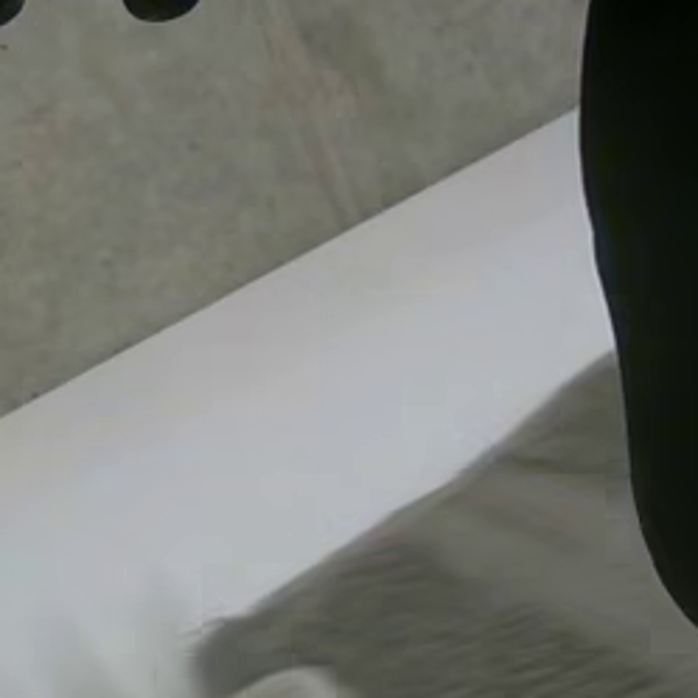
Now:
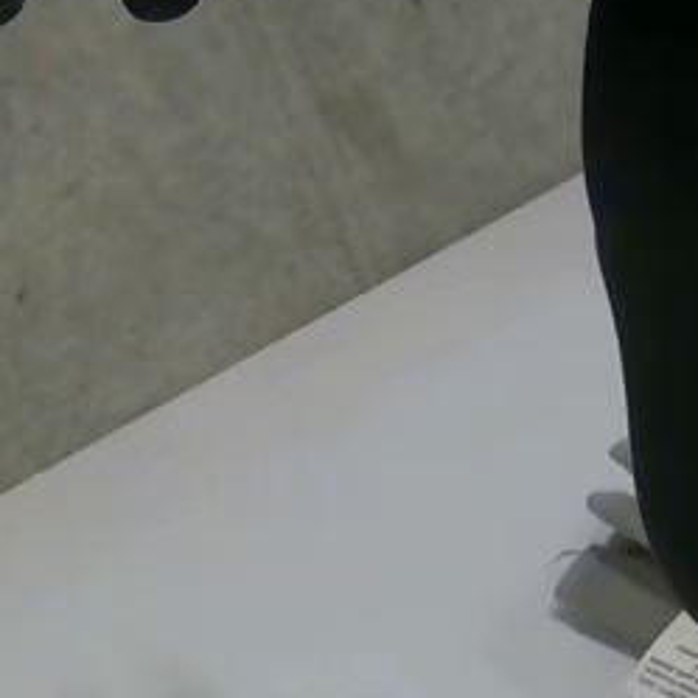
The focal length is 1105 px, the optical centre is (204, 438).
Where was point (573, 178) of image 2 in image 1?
[563, 116]
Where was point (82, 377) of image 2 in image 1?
[52, 313]
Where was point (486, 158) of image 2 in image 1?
[473, 91]
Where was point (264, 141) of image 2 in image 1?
[244, 68]
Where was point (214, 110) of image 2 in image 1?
[191, 33]
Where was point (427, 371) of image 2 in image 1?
[415, 301]
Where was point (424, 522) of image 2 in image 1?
[416, 447]
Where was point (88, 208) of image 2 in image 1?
[58, 135]
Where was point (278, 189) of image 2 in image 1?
[258, 119]
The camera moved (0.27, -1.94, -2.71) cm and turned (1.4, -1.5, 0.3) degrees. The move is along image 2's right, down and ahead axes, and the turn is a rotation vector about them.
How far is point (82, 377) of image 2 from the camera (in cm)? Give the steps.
Same point in image 1: (52, 313)
Lens distortion: small
Without the rotation = (52, 313) rotated by (-1.4, 1.5, -0.3) degrees = (81, 341)
Shift in y = 341 - 377 = -36 px
Pixels from centre = 341 - 438 = -97 px
Depth = (focal length * move down - pixels from centre * move ahead) / shift = (1105 * (-1.94) - (-97) * (-2.71)) / (-36) = (-2143.7 - 262.87) / (-36) = -2406.57 / (-36) = 66.8 cm
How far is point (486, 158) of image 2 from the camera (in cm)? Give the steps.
Same point in image 1: (473, 91)
Lens distortion: small
Without the rotation = (473, 91) rotated by (-1.4, 1.5, -0.3) degrees = (500, 117)
Shift in y = 117 - 158 = -41 px
Pixels from centre = 117 - 438 = -321 px
Depth = (focal length * move down - pixels from centre * move ahead) / shift = (1105 * (-1.94) - (-321) * (-2.71)) / (-41) = (-2143.7 - 869.91) / (-41) = -3013.61 / (-41) = 73.5 cm
